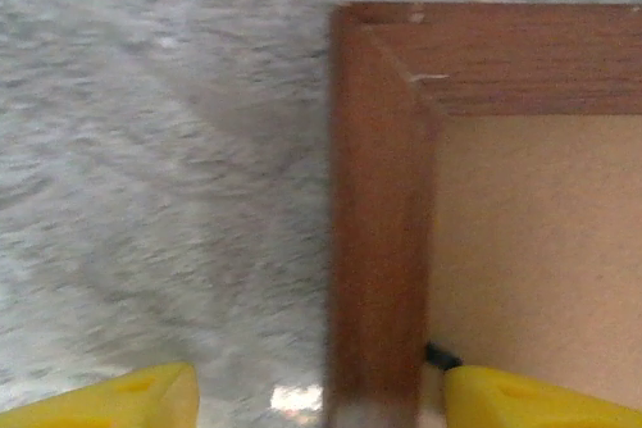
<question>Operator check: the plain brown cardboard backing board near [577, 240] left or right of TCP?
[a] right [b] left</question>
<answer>a</answer>
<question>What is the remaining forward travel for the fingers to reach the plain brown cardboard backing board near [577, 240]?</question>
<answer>0.5 inches.</answer>
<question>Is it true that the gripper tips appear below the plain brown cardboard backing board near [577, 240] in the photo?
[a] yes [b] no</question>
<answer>a</answer>
